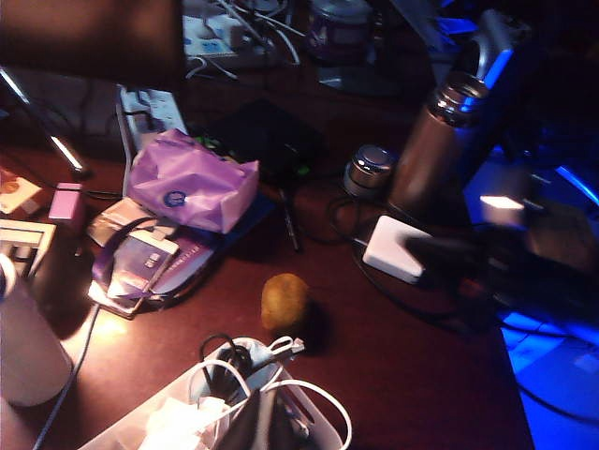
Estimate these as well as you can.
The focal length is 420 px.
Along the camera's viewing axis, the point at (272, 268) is 55.9cm out.
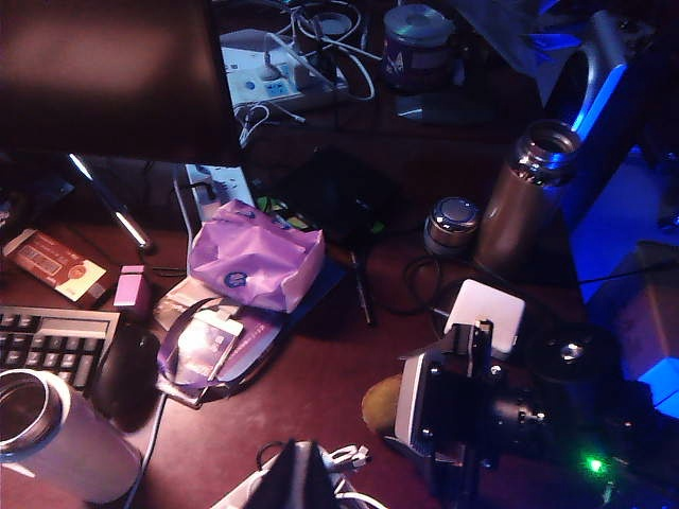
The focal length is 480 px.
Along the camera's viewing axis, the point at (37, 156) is 71.5cm out.
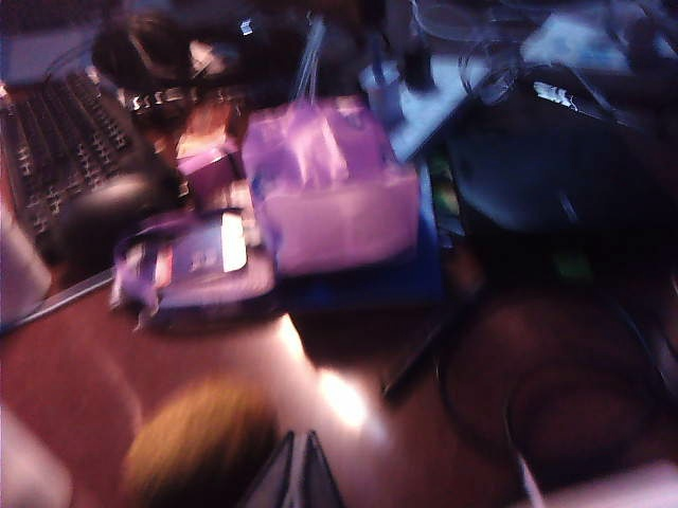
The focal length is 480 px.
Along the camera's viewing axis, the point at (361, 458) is 25.0cm out.
